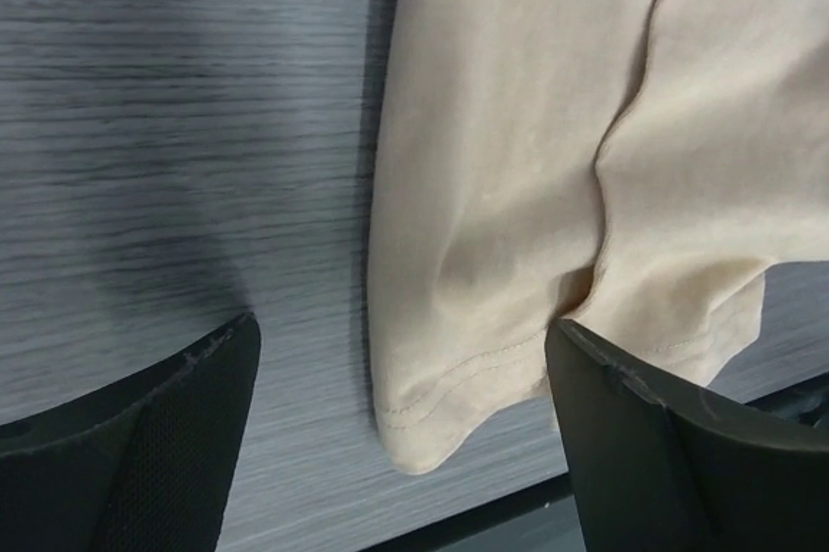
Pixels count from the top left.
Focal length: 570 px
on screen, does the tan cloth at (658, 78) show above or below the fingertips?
above
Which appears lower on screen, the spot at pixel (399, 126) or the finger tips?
the finger tips
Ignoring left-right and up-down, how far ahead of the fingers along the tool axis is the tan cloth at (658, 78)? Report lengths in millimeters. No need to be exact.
roughly 68 mm
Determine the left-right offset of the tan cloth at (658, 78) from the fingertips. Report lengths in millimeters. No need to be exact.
right 76 mm
